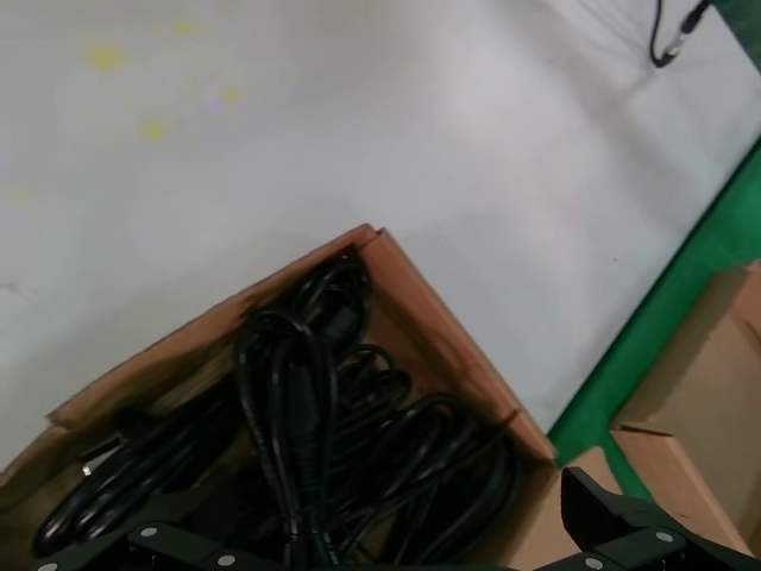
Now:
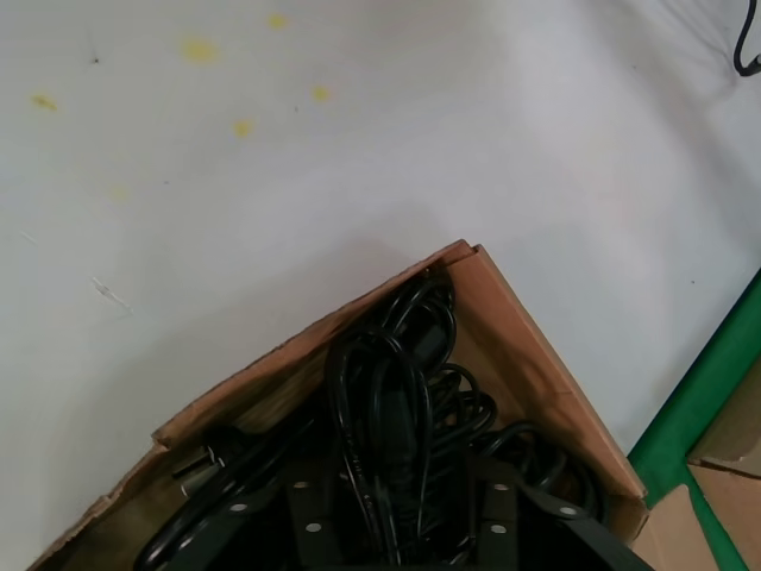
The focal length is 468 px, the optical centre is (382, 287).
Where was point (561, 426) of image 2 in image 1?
[477, 397]
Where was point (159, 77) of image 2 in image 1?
[66, 82]
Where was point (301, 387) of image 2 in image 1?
[216, 372]
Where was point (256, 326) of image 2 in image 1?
[170, 316]
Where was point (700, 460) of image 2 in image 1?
[620, 425]
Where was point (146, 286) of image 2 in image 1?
[56, 281]
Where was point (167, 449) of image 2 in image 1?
[68, 430]
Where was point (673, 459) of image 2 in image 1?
[596, 426]
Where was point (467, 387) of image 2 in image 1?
[385, 365]
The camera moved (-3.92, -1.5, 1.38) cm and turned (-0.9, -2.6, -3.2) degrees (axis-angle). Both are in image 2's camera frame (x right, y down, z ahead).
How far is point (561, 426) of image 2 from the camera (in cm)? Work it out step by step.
In image 1: (477, 397)
Lens distortion: small
With the camera's turn undone = (477, 397) rotated by (0.9, 2.6, 3.2) degrees = (493, 396)
Disparity in x = 493 - 561 = -68 px
Pixels from centre = 493 - 382 = 111 px
Depth = (focal length * move right - pixels from centre * move ahead) / disparity = (468 * (-3.92) - 111 * 1.38) / (-68) = (-1834.56 - 153.18) / (-68) = -1987.74 / (-68) = 29.2 cm
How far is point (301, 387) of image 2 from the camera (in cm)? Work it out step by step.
In image 1: (216, 372)
Lens distortion: small
With the camera's turn undone = (216, 372) rotated by (0.9, 2.6, 3.2) degrees = (236, 355)
Disparity in x = 236 - 301 = -65 px
Pixels from centre = 236 - 382 = -146 px
Depth = (focal length * move right - pixels from centre * move ahead) / disparity = (468 * (-3.92) - (-146) * 1.38) / (-65) = (-1834.56 - (-201.48)) / (-65) = -1633.08 / (-65) = 25.1 cm
